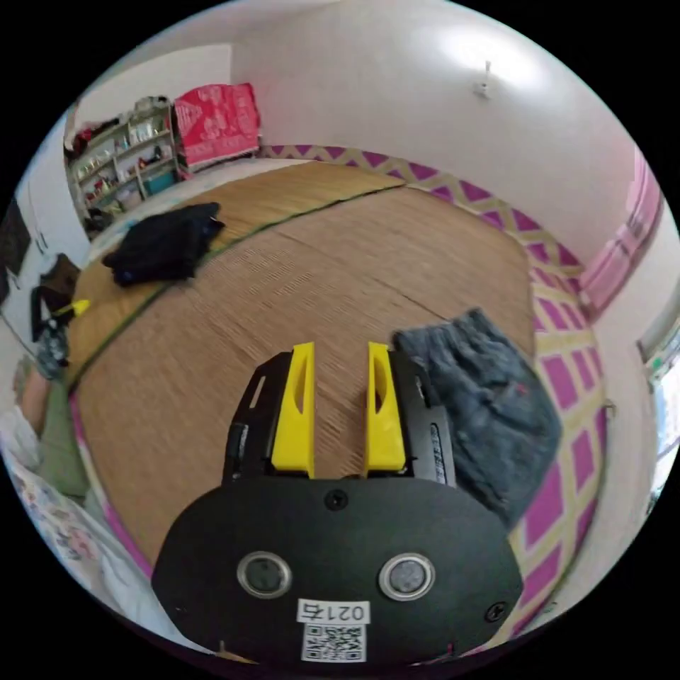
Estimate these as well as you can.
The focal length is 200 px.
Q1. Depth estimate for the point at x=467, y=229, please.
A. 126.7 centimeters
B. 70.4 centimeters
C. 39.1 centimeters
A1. B.

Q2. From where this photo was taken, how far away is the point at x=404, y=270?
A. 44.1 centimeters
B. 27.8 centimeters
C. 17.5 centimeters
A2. A.

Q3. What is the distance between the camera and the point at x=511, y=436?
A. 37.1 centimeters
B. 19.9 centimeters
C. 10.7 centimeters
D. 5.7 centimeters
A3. B.

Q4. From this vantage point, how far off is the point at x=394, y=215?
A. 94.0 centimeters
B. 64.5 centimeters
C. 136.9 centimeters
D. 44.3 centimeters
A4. B.

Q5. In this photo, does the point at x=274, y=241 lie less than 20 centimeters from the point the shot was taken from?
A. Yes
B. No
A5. B.

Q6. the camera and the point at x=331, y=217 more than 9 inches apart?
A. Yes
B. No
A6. A.

